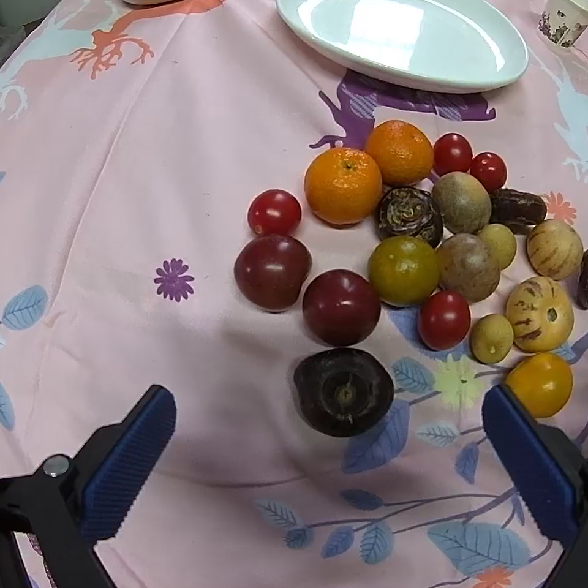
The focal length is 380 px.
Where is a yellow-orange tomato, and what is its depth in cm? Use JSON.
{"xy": [540, 381], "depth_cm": 17.8}
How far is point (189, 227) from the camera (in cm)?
22.0
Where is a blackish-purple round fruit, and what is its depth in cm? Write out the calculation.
Location: (346, 392)
Opposite edges: (300, 403), (392, 380)
Apparent size = sqrt((392 - 300)^2 + (403 - 380)^2) = 95 px
Actual size ≈ 4.7 cm
Distance from the camera = focal length * actual size / apparent size = 380 * 4.7 / 95 = 18.8 cm
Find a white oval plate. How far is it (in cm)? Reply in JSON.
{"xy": [404, 27], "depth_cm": 32.0}
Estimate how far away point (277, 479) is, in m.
0.173
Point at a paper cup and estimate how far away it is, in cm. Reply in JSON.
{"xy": [567, 16], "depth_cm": 30.7}
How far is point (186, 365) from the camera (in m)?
0.191
